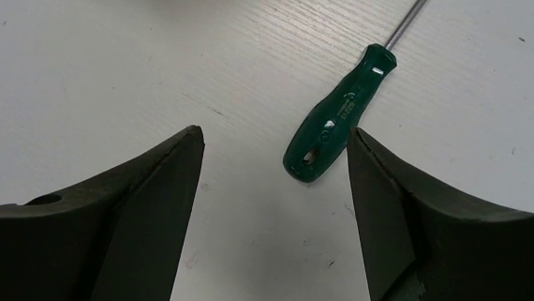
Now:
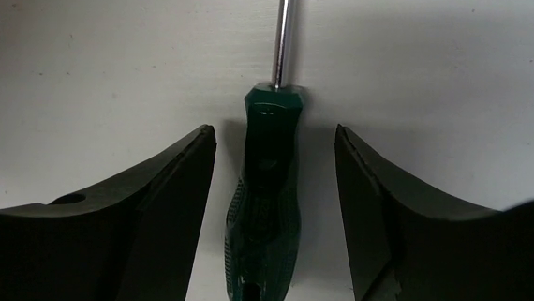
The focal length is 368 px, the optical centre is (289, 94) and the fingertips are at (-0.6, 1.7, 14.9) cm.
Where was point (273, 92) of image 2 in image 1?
[385, 49]
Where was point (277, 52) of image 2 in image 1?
[393, 33]
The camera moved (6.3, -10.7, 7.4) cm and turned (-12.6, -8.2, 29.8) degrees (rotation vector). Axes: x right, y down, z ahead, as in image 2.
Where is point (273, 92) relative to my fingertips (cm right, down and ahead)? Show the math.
Same point in image 1: (385, 49)
Lens distortion: small
Corrected for the turn = (385, 49) rotated by (12.6, 8.2, -29.8) degrees = (388, -100)
Parallax in y = -100 - 92 = -192 px
Pixels from centre = -100 - 94 = -194 px
Depth = (focal length × move down - pixels from centre × move ahead) / parallax = (368 × (-10.7) - (-194) × 7.4) / (-192) = (-3937.6 - (-1435.6)) / (-192) = -2502 / (-192) = 13.0 cm
Right of the camera = (x - centre x) × depth / focal length = (273 - 289) × 13.0 / 368 = -0.6 cm
Down from the camera = (y - centre y) × depth / focal length = (92 - 94) × 13.0 / 368 = -0.1 cm
From the fingertips = (right, down, depth) - fingertips = (-0.6, -0.1, 13.0) - (-0.6, 1.7, 14.9) = (0.0, -1.8, -1.9) cm
Would the fingertips close on that exact spot? no
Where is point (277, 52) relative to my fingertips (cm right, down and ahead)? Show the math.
Same point in image 1: (393, 33)
Lens distortion: small
Corrected for the turn = (393, 33) rotated by (12.6, 8.2, -29.8) degrees = (388, -122)
Parallax in y = -122 - 52 = -174 px
Pixels from centre = -122 - 94 = -216 px
Depth = (focal length × move down - pixels from centre × move ahead) / parallax = (368 × (-10.7) - (-216) × 7.4) / (-174) = (-3937.6 - (-1598.4)) / (-174) = -2339.2 / (-174) = 13.4 cm
Right of the camera = (x - centre x) × depth / focal length = (277 - 289) × 13.4 / 368 = -0.4 cm
Down from the camera = (y - centre y) × depth / focal length = (52 - 94) × 13.4 / 368 = -1.5 cm
From the fingertips = (right, down, depth) - fingertips = (-0.4, -1.5, 13.4) - (-0.6, 1.7, 14.9) = (0.2, -3.2, -1.5) cm
Would the fingertips close on that exact spot? no
